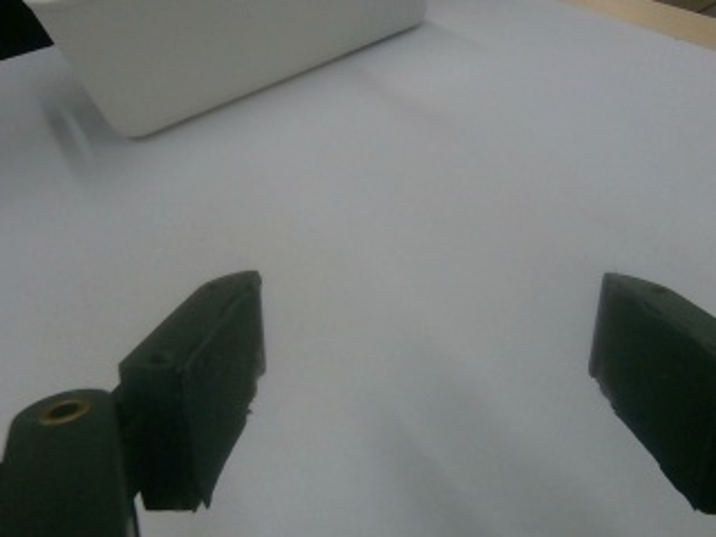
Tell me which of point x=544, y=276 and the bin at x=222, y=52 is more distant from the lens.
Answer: The bin at x=222, y=52.
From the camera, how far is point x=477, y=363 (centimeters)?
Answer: 19.6 cm.
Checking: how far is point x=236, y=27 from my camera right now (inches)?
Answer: 12.8 in.
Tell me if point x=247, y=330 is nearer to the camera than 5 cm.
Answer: No.
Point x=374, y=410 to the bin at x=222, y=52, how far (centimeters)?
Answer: 26.4 cm.
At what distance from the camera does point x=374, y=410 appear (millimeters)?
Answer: 190 mm.
